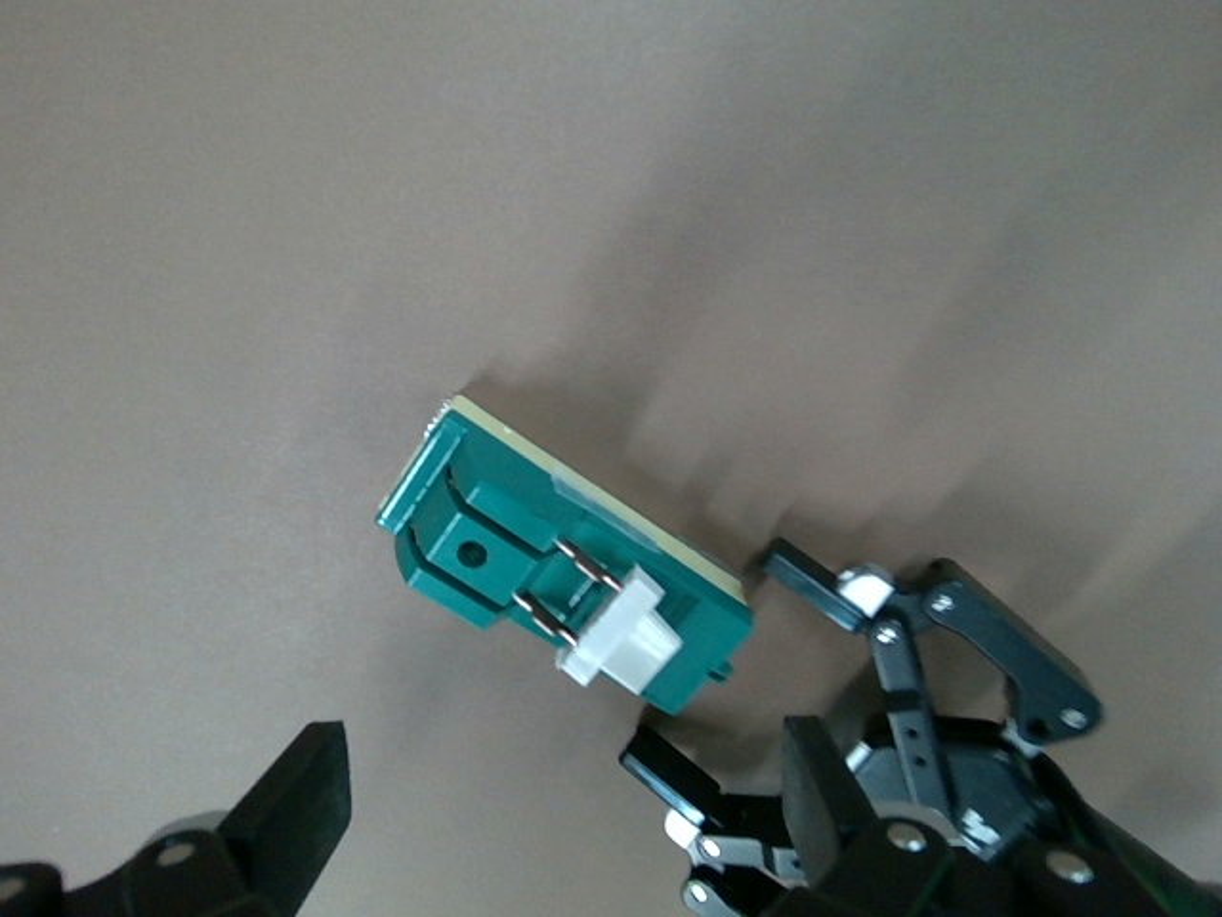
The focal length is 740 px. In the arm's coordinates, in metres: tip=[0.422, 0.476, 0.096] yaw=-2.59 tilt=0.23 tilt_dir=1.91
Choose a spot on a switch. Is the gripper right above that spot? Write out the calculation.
Switch: at (554, 575)
Spot straight below the gripper: (588, 587)
Offset right in the image ~ -0.010 m
Offset up in the image ~ 0.003 m
Image right, in the arm's axes = (cos(yaw), sin(yaw)) = (cos(-2.59), sin(-2.59)) = (-0.852, -0.524)
Image up, in the arm's axes = (-sin(yaw), cos(yaw)) = (0.524, -0.852)
Move = offset right * image right + offset up * image up = -0.010 * (-0.852, -0.524) + 0.003 * (0.524, -0.852) = (0.010, 0.003) m
Goal = tip + move = (0.422, 0.476) + (0.010, 0.003) = (0.432, 0.479) m
Distance to move = sqrt(0.010**2 + 0.003**2) = 0.010 m
Lined up (within 0.02 m)? 0.010 < 0.02, so yes
